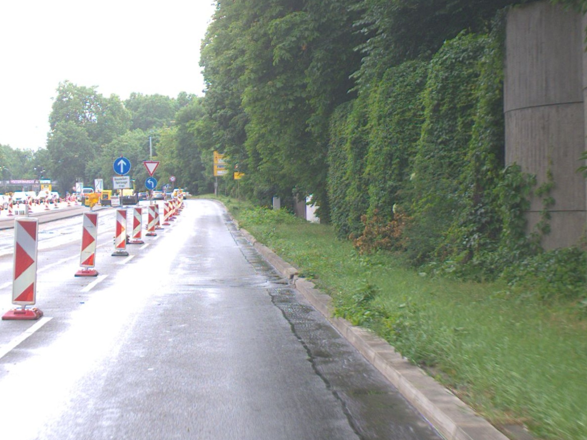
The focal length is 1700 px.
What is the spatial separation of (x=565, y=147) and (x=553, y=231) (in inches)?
48.4

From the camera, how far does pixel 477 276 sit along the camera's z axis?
25.0 metres

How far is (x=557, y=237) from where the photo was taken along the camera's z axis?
2462 centimetres

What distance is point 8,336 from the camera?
712 inches

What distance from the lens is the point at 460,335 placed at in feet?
48.0

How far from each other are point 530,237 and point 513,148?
88.4 inches

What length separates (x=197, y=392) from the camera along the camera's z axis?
43.6ft

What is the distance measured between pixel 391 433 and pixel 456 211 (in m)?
20.1

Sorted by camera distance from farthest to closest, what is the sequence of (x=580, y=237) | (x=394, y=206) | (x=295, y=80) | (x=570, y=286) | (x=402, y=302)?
(x=295, y=80), (x=394, y=206), (x=580, y=237), (x=570, y=286), (x=402, y=302)

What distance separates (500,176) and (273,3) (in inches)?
1105

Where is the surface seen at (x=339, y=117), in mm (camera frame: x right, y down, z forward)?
(1328, -2971, 49543)

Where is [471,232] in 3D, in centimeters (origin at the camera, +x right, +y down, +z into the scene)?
(282, 19, 2719)

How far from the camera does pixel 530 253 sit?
24774 millimetres

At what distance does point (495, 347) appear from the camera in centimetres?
1352

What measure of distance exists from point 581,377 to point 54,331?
28.5ft

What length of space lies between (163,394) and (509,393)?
9.50 feet

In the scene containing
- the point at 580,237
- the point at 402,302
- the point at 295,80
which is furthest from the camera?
the point at 295,80

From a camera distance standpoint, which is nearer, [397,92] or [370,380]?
[370,380]

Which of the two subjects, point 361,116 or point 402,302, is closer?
point 402,302

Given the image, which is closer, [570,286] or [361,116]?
[570,286]

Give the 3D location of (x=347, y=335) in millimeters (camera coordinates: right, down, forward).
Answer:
(599, 1273, 18922)

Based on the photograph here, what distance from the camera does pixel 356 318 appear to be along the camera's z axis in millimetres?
19588

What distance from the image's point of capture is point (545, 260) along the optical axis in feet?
79.6
